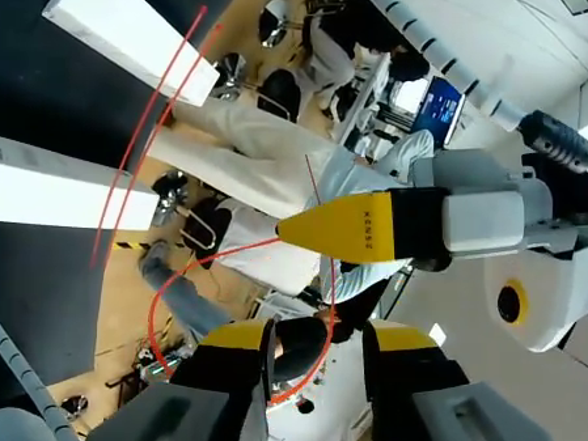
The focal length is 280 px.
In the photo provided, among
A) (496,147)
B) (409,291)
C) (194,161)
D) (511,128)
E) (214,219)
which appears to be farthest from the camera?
(409,291)

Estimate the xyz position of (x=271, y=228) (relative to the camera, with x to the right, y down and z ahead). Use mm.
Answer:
(-109, 39, 1346)

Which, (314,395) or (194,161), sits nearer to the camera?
(194,161)

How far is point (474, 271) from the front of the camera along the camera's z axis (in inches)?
114.08

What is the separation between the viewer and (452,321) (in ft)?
9.204

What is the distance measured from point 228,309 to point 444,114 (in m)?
3.351

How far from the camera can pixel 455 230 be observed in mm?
84

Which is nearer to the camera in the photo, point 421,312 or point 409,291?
point 421,312

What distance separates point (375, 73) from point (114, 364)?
3.012m

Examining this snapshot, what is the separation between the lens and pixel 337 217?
0.340ft

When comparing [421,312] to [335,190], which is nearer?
[335,190]

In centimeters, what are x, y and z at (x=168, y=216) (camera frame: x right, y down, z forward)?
(-81.4, -1.5, 165.8)

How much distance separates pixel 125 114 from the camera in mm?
369

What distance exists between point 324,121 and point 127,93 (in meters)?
3.336

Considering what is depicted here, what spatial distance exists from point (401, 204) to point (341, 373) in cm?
495.3

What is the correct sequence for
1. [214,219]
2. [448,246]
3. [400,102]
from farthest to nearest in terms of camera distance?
[400,102] > [214,219] > [448,246]

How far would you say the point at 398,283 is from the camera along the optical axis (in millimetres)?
5516

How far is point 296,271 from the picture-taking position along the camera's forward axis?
4.505ft

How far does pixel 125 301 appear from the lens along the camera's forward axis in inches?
62.76

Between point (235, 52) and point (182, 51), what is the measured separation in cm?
144.0

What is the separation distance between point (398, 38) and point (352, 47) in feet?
0.867

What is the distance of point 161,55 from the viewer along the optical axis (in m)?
0.268

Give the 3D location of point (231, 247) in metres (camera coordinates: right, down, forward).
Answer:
(-0.311, 0.137, 1.337)
